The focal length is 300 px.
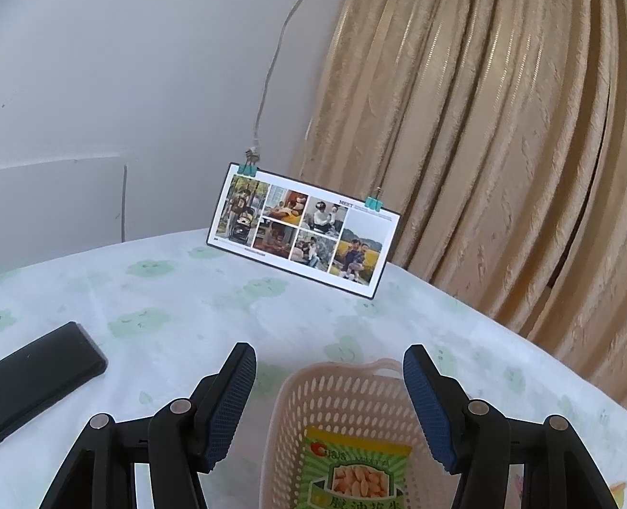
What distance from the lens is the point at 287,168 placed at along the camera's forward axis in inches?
47.38

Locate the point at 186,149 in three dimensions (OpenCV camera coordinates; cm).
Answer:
(-40.9, -33.9, 84.5)

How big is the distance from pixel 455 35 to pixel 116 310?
3.695ft

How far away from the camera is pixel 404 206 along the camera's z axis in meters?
0.932

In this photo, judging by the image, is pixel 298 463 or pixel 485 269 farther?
pixel 485 269

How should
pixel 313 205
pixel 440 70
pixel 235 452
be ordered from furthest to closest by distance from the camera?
pixel 440 70 > pixel 313 205 > pixel 235 452

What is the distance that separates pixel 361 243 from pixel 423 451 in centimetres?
31.8

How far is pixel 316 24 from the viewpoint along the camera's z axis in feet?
2.994

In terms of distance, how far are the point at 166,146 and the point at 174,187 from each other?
0.470 feet

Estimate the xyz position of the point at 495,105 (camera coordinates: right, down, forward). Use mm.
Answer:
(525, -450, 662)

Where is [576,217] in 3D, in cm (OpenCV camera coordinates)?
(74.8, -12.1, 58.4)

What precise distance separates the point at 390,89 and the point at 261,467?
3.429 ft

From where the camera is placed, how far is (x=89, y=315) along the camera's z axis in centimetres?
24.6

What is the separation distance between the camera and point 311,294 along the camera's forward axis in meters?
0.427

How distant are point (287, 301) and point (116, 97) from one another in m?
0.737

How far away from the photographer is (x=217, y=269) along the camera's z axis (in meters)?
0.417

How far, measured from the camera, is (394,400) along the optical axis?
210mm

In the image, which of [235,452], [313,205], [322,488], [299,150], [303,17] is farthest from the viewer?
[299,150]

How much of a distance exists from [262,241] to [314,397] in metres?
0.308

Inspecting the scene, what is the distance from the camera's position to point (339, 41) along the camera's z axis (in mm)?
966

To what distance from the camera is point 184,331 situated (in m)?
0.283

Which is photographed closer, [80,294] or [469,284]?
[80,294]
